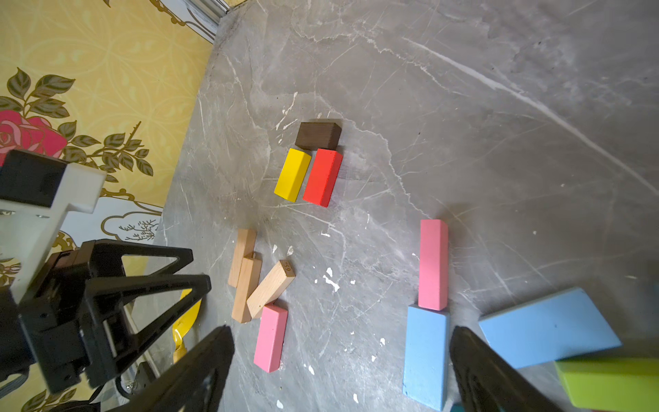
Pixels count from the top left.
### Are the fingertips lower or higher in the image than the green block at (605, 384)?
Higher.

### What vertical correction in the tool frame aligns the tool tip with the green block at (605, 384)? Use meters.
Down: 0.04 m.

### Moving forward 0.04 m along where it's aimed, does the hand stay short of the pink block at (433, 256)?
Yes.

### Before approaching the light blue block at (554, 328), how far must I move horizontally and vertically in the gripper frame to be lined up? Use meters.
Right: 0.13 m, then down: 0.03 m.

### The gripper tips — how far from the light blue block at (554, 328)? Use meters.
0.14 m.

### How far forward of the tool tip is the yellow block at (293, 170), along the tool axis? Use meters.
0.22 m.

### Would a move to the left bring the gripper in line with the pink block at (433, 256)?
No.

